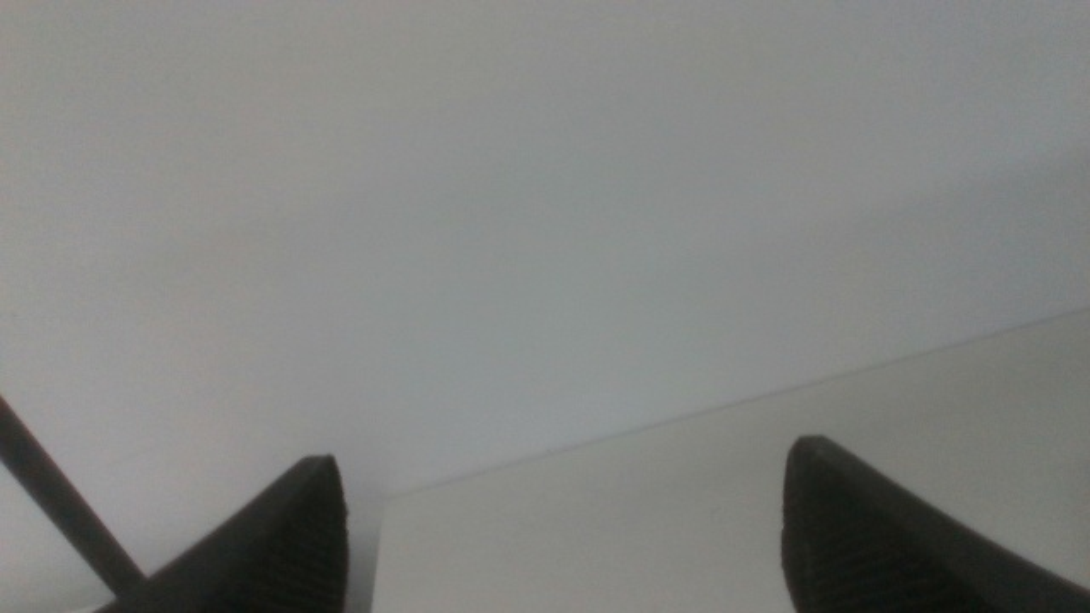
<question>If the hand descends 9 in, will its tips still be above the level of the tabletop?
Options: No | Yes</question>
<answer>Yes</answer>
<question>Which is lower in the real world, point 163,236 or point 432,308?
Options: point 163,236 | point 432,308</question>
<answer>point 432,308</answer>
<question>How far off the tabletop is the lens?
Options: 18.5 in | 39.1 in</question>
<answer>18.5 in</answer>
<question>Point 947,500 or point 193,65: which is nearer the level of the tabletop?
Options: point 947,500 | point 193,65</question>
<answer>point 947,500</answer>
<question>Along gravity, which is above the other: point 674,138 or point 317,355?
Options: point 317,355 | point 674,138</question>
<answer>point 674,138</answer>
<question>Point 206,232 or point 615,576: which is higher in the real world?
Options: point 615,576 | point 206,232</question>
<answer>point 206,232</answer>
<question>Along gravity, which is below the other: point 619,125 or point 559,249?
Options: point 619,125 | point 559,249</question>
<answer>point 559,249</answer>
